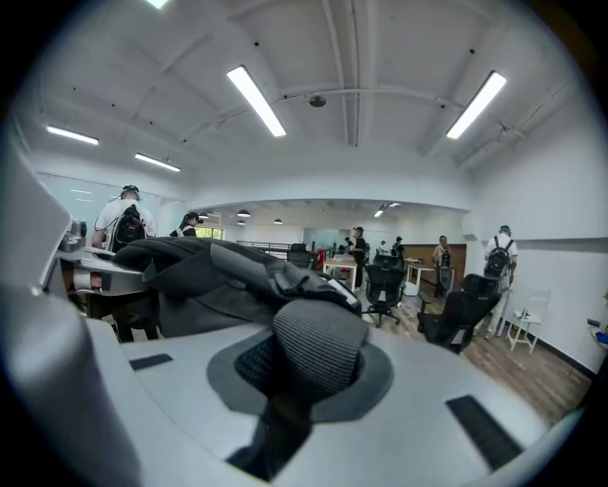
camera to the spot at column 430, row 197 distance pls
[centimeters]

236.0 centimeters

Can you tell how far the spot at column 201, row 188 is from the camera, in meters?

3.886 meters

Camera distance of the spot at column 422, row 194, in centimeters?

241.2 centimeters

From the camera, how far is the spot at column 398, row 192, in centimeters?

254.7 centimeters

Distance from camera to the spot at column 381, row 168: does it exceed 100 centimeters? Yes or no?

yes

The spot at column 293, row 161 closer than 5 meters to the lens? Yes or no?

yes

